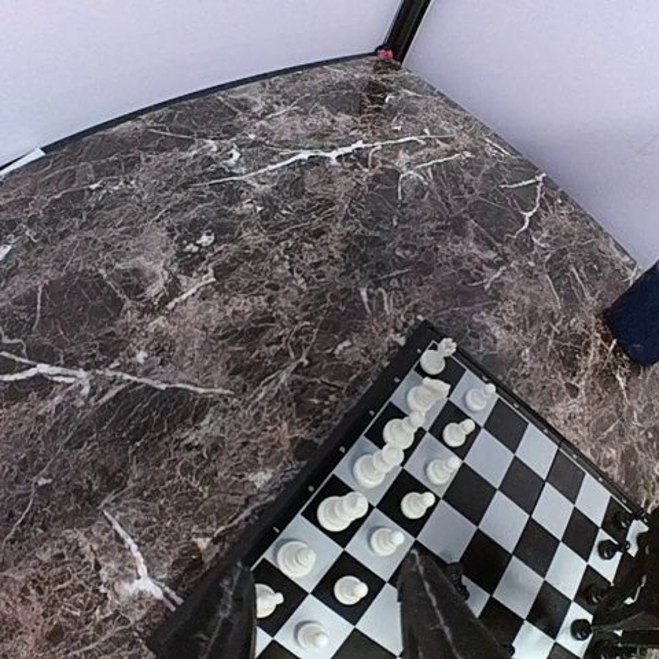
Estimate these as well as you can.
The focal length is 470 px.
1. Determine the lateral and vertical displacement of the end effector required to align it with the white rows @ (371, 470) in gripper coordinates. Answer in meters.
right by 0.027 m and down by 0.091 m
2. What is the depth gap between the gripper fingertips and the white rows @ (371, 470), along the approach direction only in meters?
~0.144 m
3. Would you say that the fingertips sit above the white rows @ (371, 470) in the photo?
no
